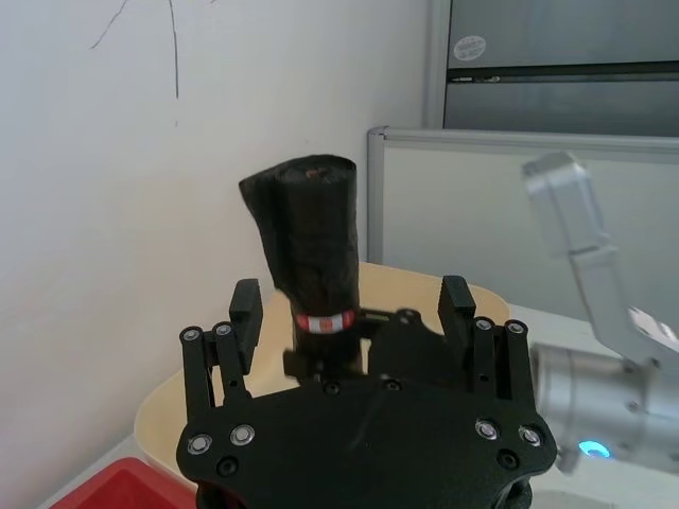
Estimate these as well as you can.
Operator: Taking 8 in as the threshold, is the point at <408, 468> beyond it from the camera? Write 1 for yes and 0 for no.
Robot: 0
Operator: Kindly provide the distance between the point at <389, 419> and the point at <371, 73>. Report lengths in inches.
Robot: ~26.3 in
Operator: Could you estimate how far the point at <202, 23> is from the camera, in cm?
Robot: Looks like 38.3 cm.
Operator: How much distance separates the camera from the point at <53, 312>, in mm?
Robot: Approximately 331 mm.
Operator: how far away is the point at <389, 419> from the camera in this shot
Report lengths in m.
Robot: I'd say 0.110 m.
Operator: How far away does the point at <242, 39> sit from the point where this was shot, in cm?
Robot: Maybe 43.1 cm.
